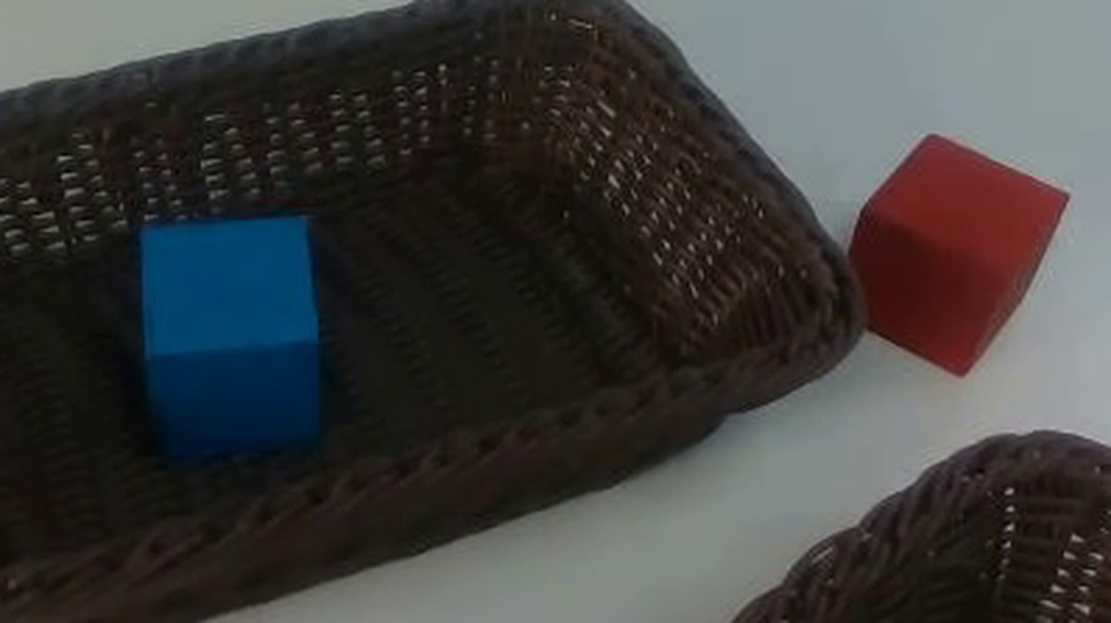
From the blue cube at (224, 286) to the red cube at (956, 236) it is 232 millimetres.
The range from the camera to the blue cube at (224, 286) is 492 millimetres.
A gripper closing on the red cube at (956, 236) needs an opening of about 54 millimetres.
